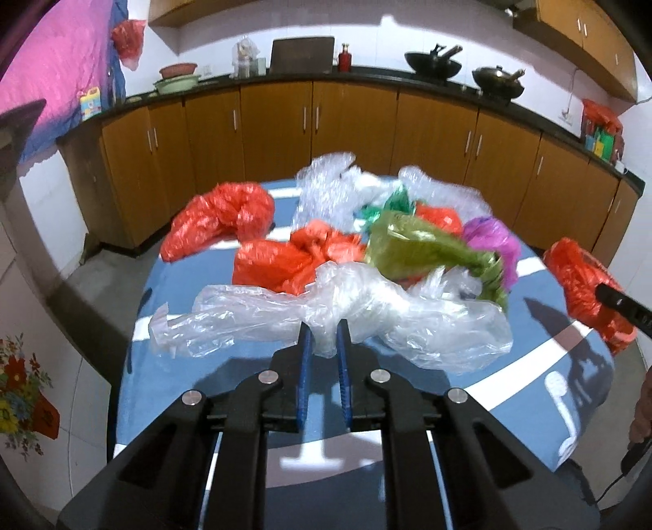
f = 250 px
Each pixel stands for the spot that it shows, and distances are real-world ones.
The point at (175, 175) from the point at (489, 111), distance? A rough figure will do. around 1639 millimetres
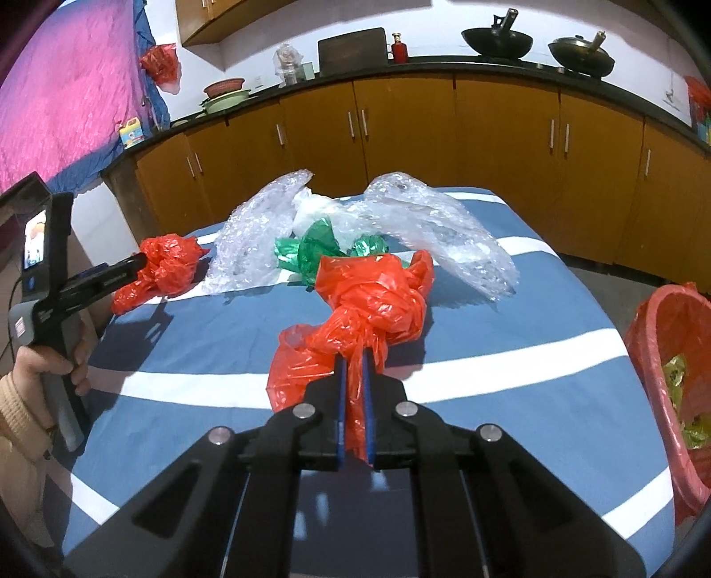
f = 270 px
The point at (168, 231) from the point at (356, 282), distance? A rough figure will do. around 1303 millimetres
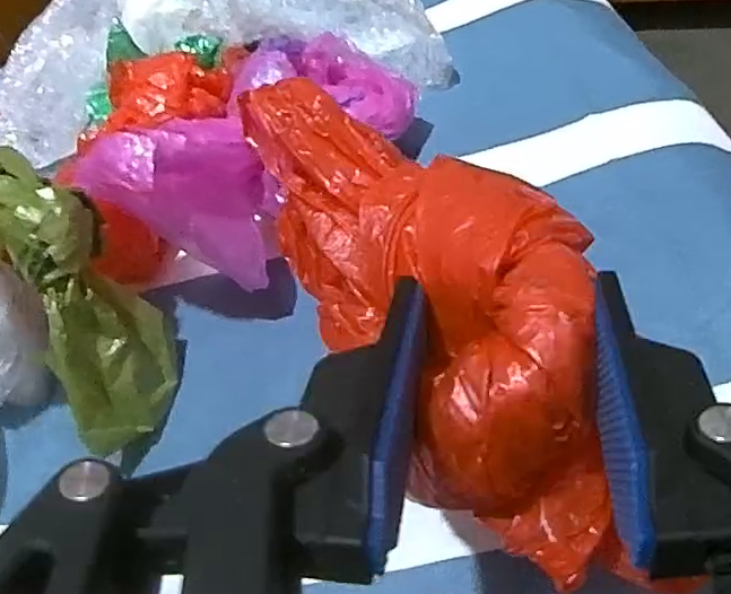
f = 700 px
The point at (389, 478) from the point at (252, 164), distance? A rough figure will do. around 167 millimetres
